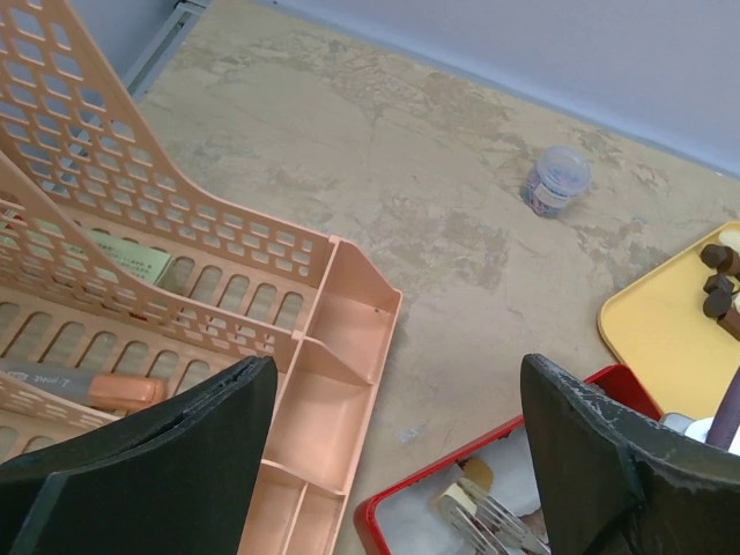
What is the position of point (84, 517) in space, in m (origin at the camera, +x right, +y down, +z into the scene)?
(-0.036, 0.031, 0.067)

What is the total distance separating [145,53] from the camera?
555mm

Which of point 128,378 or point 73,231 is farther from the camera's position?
point 128,378

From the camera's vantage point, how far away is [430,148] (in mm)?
552

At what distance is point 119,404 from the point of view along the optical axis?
1.174ft

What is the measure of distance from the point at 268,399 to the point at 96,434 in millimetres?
57

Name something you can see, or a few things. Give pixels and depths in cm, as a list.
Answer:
- yellow tray [676, 347]: 48.3 cm
- peach organizer [353, 301]: 44.2 cm

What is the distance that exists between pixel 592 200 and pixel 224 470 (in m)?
0.556

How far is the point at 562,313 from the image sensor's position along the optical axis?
1.574 ft

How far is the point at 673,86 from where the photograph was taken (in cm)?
59.1

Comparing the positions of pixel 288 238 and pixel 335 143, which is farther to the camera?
pixel 335 143

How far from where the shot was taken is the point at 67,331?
0.391 m

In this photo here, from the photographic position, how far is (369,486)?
37.6 cm

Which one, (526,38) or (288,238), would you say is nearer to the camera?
(288,238)

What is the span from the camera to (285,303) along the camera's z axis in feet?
1.421

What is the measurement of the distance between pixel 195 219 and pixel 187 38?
268 millimetres

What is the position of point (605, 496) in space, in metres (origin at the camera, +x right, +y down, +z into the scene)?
(0.039, 0.037, 0.078)

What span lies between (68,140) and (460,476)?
366mm
